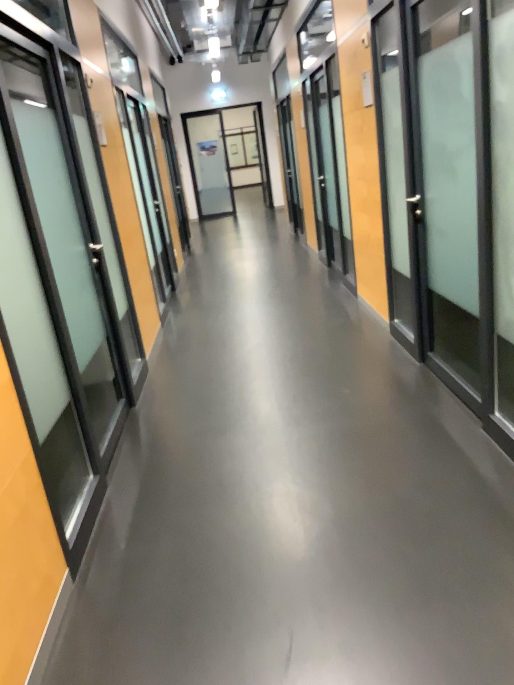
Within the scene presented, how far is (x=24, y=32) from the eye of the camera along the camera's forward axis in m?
2.36

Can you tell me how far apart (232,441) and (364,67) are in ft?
9.32

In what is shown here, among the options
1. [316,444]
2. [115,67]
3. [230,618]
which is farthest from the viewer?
[115,67]

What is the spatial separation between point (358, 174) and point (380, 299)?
1008 mm

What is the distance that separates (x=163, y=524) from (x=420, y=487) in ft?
3.52

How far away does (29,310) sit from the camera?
208cm

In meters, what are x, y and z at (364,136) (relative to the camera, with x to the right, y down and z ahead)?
(0.81, -1.49, 4.32)

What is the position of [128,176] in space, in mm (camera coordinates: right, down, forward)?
(-921, -1146, 4156)

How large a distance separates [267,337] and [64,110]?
2.24 meters

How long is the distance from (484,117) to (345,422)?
1572 mm

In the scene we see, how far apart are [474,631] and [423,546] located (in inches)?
15.0

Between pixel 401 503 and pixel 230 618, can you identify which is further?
pixel 401 503

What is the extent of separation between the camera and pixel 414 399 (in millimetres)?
3170

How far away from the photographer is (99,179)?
3516 millimetres

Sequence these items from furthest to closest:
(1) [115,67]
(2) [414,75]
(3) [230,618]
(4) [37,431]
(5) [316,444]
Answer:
1. (1) [115,67]
2. (2) [414,75]
3. (5) [316,444]
4. (4) [37,431]
5. (3) [230,618]

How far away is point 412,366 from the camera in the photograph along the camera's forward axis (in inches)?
142

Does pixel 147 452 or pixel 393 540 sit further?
pixel 147 452

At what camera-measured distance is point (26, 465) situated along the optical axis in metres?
1.79

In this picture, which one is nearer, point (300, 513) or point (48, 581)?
point (48, 581)

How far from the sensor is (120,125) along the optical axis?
412cm

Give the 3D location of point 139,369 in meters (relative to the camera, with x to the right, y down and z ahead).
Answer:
(-0.83, 0.25, 4.11)

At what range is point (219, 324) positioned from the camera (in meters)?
4.95

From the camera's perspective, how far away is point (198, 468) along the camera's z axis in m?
2.77
